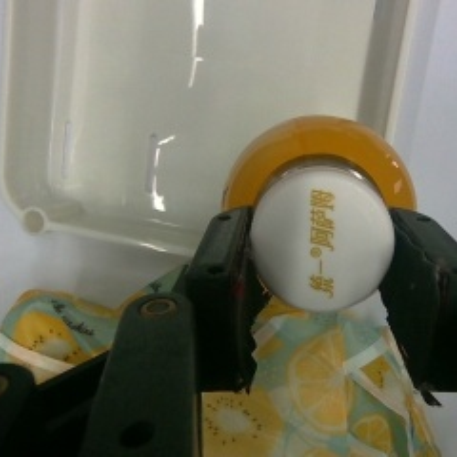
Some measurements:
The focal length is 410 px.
Depth reading at the white cap?
3.5 inches or so.
Tell me how wide the white cap is.
roughly 1.2 inches
